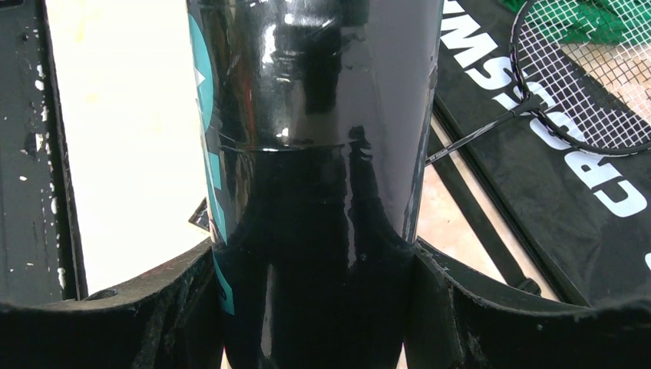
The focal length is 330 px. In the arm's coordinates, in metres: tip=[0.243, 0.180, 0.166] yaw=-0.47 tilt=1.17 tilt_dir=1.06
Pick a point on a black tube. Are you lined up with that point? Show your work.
Black tube: pixel (315, 67)
Going straight down, the gripper lands at: (316, 232)
Offset right in the image ≈ -0.009 m
Offset up in the image ≈ 0.017 m
Image right, in the arm's axes = (cos(yaw), sin(yaw)) = (cos(-0.47), sin(-0.47)) = (0.892, -0.453)
Image up, in the arm's axes = (-sin(yaw), cos(yaw)) = (0.453, 0.892)
Move = offset right · image right + offset up · image up = -0.009 · (0.892, -0.453) + 0.017 · (0.453, 0.892) = (0.000, 0.019) m
Target = tip + move = (0.243, 0.180) + (0.000, 0.019) = (0.243, 0.199) m
Length of the move = √(0.000² + 0.019²) = 0.019 m
Lined up (within 0.02 m)? 0.019 < 0.02, so yes
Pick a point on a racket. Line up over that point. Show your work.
Racket: pixel (579, 48)
Going straight down, the gripper lands at: (316, 232)
Offset right in the image ≈ 0.302 m
Offset up in the image ≈ 0.232 m
Image right, in the arm's axes = (cos(yaw), sin(yaw)) = (cos(-0.47), sin(-0.47)) = (0.892, -0.453)
Image up, in the arm's axes = (-sin(yaw), cos(yaw)) = (0.453, 0.892)
Move = offset right · image right + offset up · image up = 0.302 · (0.892, -0.453) + 0.232 · (0.453, 0.892) = (0.374, 0.070) m
Target = tip + move = (0.243, 0.180) + (0.374, 0.070) = (0.617, 0.250) m
Length of the move = √(0.374² + 0.070²) = 0.380 m
Already lined up (within 0.02 m)? 0.380 ≥ 0.02, so no
